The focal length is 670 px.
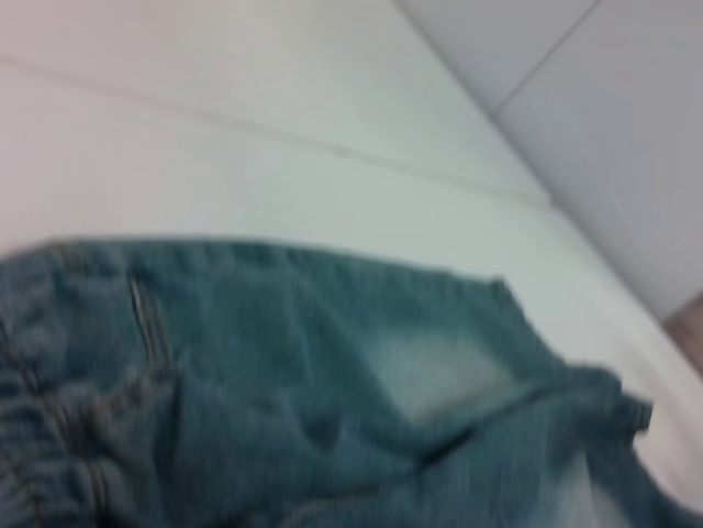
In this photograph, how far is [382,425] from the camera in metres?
0.326

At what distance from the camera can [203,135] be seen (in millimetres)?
445

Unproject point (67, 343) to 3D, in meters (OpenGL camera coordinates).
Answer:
(-0.106, -0.030, -0.259)

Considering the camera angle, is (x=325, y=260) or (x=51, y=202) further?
(x=325, y=260)

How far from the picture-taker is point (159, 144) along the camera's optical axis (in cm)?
40.5

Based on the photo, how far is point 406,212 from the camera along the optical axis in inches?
22.52

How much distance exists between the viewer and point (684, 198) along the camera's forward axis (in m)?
0.842

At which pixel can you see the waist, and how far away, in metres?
(45, 440), 0.223 metres

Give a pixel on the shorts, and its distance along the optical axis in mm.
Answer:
(307, 374), 340 mm

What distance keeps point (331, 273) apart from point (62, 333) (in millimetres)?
192

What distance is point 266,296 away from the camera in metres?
0.364

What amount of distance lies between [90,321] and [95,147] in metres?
0.126

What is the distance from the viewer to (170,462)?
0.790ft

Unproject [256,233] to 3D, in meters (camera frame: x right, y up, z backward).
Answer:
(-0.053, 0.020, -0.406)

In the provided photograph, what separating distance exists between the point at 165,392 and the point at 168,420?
12 millimetres

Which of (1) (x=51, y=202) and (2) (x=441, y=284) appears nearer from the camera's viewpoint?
(1) (x=51, y=202)

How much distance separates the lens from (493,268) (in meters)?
0.612

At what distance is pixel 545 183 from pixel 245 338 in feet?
2.365

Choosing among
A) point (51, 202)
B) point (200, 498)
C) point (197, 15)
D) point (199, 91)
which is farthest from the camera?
point (197, 15)
